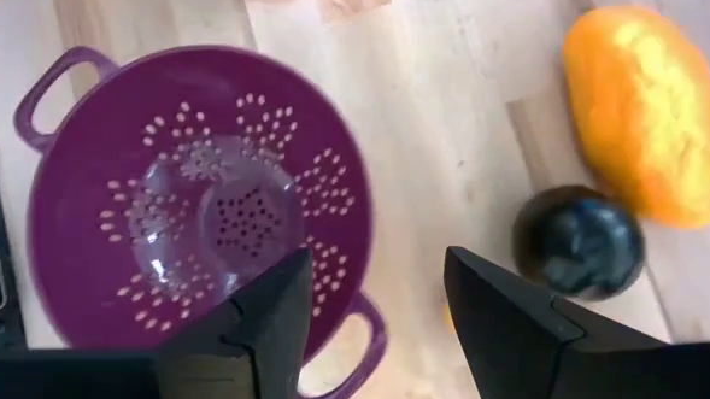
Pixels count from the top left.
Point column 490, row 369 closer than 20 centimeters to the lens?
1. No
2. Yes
2
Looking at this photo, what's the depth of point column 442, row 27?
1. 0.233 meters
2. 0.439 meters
1
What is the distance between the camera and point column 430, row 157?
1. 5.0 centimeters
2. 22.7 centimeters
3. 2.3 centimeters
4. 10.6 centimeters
2
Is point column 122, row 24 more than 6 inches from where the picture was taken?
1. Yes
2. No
1
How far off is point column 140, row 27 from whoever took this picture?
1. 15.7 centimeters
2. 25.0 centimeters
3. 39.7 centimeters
2
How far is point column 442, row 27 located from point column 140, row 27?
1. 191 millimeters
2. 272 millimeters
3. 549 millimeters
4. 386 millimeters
1
